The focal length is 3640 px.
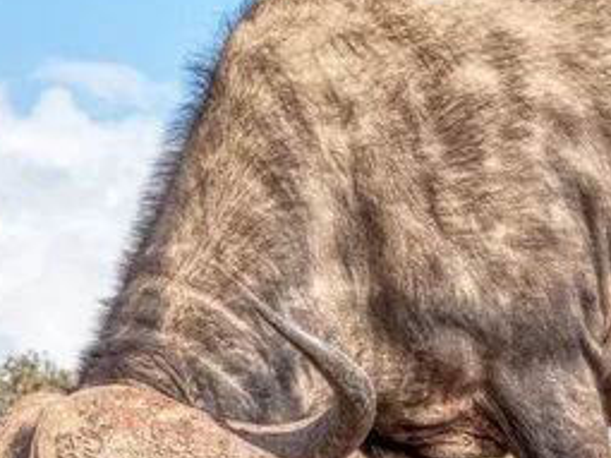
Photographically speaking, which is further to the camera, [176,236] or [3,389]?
[3,389]

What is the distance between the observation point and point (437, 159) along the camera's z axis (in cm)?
1308

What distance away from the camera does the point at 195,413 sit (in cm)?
1234

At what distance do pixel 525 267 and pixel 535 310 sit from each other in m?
0.16

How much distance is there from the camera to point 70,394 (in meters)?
12.8

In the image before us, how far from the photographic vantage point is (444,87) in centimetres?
1334

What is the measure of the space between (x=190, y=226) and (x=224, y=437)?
1316mm

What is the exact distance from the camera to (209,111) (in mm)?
13637

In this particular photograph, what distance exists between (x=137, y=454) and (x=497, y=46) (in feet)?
8.14

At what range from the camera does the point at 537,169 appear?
13.2 meters

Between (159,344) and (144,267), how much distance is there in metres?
0.56

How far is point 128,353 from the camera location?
13.0m

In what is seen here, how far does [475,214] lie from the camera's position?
12.9 metres

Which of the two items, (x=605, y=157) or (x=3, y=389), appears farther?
(x=3, y=389)

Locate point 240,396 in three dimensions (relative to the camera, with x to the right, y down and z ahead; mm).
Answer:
(-229, 593, 12886)

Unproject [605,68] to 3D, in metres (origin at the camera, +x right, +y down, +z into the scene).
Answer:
(1.15, -0.62, 14.02)

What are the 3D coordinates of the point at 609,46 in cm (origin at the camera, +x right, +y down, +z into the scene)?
(118, -71, 1416)

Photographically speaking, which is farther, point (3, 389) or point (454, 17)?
point (3, 389)

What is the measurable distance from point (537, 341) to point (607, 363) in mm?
728

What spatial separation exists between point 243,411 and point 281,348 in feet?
0.96

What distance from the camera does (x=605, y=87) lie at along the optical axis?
13937 mm
